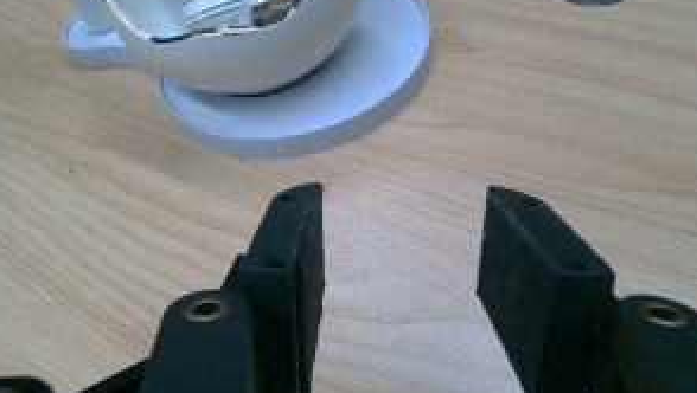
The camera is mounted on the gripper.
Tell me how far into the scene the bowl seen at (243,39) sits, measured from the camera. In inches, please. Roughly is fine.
9 in, roughly.
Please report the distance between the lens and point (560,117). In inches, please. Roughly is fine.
It's roughly 10 in from the lens.
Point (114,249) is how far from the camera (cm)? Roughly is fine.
Maybe 26 cm.
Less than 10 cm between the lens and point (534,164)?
no
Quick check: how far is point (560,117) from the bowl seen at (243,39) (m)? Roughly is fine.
I get 0.16 m.
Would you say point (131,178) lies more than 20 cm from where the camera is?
yes
